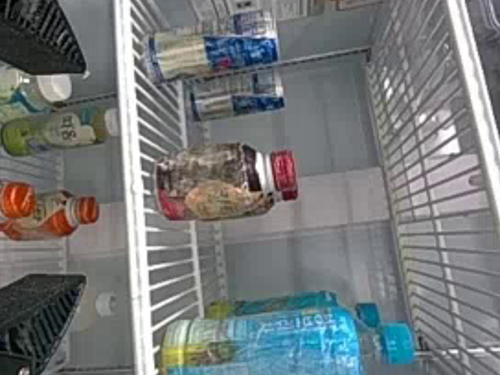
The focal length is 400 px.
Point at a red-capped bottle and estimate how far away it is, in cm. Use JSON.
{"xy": [210, 181], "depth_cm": 36.0}
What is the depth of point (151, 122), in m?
0.488
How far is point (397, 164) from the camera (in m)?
0.583
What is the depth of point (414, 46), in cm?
43.6
